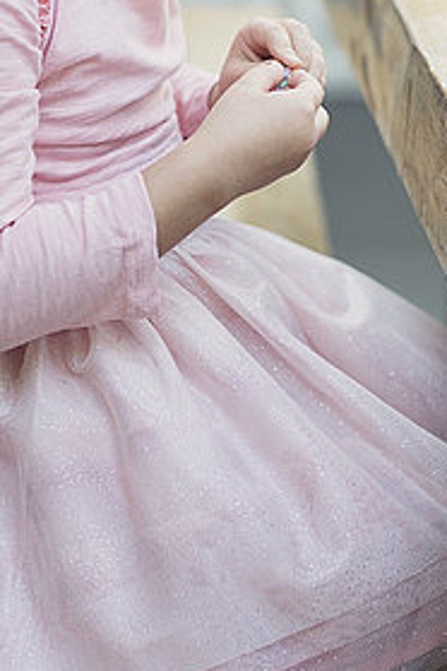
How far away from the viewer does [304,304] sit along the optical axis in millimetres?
1179

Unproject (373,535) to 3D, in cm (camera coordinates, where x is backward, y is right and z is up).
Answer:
(-102, 9, -12)

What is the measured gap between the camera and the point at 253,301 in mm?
1138

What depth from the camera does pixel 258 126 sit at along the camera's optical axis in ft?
3.44

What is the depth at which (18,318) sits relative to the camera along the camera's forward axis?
984 millimetres

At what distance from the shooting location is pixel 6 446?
3.36 feet

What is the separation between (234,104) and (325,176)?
196 cm

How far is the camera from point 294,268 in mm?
1234

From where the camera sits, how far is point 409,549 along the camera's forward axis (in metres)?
1.02

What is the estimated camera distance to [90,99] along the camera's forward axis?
1103 millimetres

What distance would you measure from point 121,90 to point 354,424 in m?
0.27

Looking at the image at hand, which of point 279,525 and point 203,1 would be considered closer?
point 279,525

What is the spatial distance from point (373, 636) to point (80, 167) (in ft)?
1.15

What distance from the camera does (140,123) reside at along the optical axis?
3.77 ft

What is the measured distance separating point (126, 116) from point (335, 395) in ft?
0.78

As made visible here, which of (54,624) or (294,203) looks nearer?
(54,624)

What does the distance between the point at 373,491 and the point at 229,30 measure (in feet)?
4.45

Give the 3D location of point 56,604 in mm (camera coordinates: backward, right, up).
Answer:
(-1007, -98, -157)

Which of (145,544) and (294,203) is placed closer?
(145,544)

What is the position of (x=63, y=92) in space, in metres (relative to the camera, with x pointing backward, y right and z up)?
(-1.09, -0.10, 0.16)

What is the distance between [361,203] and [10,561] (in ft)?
6.42

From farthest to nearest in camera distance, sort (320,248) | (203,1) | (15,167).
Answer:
(203,1), (320,248), (15,167)

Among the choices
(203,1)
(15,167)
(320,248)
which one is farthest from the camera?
(203,1)
